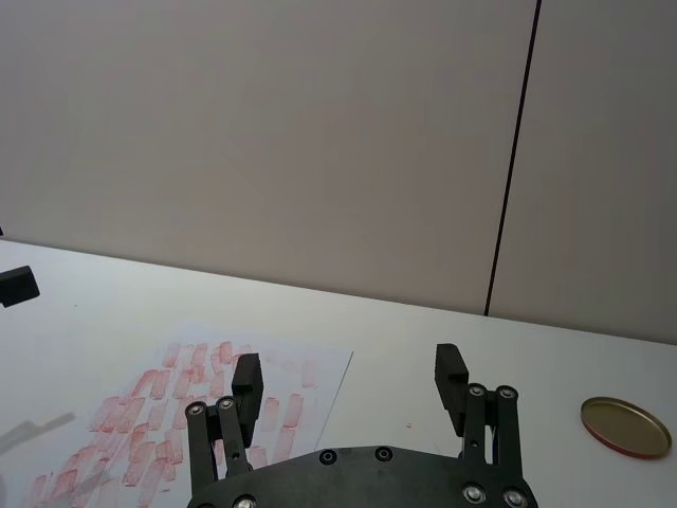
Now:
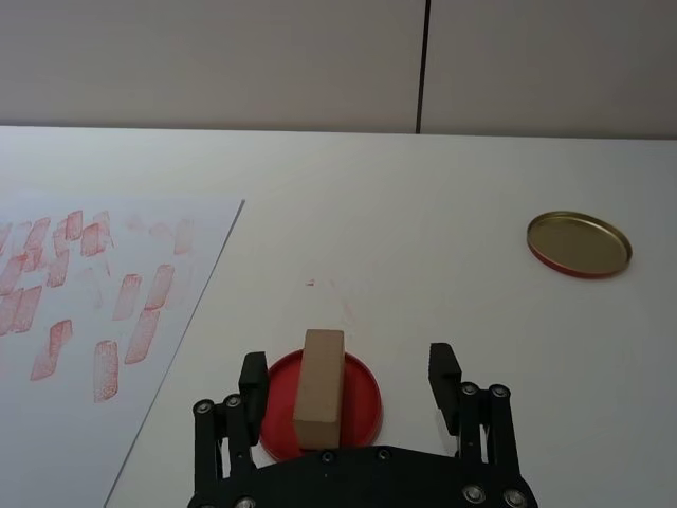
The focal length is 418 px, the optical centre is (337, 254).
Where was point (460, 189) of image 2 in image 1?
[523, 366]
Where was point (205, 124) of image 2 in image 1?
[319, 285]
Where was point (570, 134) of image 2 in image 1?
[613, 332]
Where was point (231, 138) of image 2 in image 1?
[339, 299]
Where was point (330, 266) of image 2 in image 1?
[423, 414]
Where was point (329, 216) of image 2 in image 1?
[419, 374]
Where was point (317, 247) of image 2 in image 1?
[412, 397]
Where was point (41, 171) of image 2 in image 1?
[199, 306]
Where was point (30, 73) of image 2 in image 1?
[203, 235]
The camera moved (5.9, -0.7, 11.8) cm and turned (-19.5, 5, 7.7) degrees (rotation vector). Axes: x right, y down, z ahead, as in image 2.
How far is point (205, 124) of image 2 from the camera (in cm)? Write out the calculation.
Same point in image 1: (319, 285)
Lens distortion: small
Corrected for the turn = (319, 285) rotated by (19.5, -5, -7.7) degrees = (275, 145)
Disparity in x = 275 - 205 = 70 px
Pixels from centre = 275 - 337 = -62 px
Depth = (focal length * move right - pixels from centre * move ahead) / disparity = (418 * 5.9 - (-62) * 11.8) / 70 = (2466.2 - (-731.6)) / 70 = 3197.8 / 70 = 45.7 cm
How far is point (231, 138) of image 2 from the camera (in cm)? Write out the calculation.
Same point in image 1: (339, 299)
Lens distortion: small
Corrected for the turn = (339, 299) rotated by (19.5, -5, -7.7) degrees = (298, 157)
Disparity in x = 298 - 231 = 67 px
Pixels from centre = 298 - 337 = -39 px
Depth = (focal length * move right - pixels from centre * move ahead) / disparity = (418 * 5.9 - (-39) * 11.8) / 67 = (2466.2 - (-460.2)) / 67 = 2926.4 / 67 = 43.7 cm
